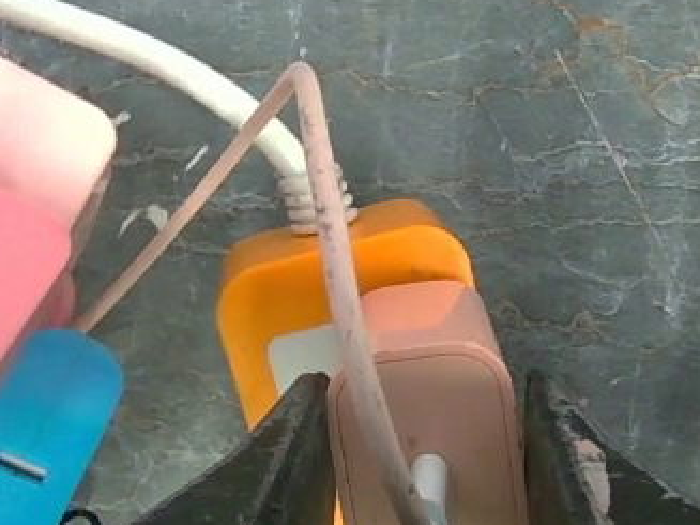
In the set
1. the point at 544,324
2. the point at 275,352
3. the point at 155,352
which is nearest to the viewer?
the point at 275,352

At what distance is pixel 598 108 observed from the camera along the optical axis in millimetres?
256

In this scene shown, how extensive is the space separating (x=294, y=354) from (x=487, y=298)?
85 millimetres

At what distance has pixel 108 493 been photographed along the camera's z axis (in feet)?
0.73

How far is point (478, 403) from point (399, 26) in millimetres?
140

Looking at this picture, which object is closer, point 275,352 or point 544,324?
point 275,352

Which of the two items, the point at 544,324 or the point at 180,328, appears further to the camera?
the point at 544,324

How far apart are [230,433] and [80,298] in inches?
1.87

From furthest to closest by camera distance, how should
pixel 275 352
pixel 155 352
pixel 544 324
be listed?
pixel 544 324
pixel 155 352
pixel 275 352

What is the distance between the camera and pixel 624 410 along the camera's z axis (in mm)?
255

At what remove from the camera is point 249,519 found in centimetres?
9.0

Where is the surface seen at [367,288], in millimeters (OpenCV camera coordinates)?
(4, 5, 172)

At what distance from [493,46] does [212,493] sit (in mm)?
180

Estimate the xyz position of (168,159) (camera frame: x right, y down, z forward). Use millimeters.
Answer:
(-43, -24, 228)

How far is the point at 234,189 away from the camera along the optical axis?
0.23 meters

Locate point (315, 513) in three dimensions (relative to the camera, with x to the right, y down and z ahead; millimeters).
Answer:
(-4, 30, 112)

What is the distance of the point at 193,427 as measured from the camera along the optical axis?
22.7 cm

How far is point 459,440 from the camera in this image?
5.12 inches

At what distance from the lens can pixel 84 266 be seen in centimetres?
22.2

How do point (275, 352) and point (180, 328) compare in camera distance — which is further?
point (180, 328)

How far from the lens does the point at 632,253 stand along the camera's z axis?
25.7 cm

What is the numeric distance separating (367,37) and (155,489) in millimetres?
124

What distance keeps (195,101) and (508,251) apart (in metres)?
0.09
